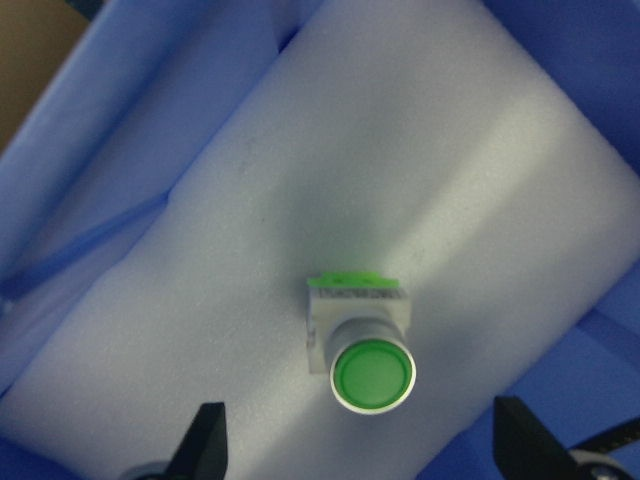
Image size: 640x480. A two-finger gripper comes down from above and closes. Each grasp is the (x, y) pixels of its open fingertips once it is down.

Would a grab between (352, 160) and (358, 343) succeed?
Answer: No

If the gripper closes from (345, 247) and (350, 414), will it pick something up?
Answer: Yes

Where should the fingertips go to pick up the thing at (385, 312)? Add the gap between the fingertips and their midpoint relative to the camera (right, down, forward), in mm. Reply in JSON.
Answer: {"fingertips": [[336, 402], [372, 263]], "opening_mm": 62, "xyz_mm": [12, 39, 186]}

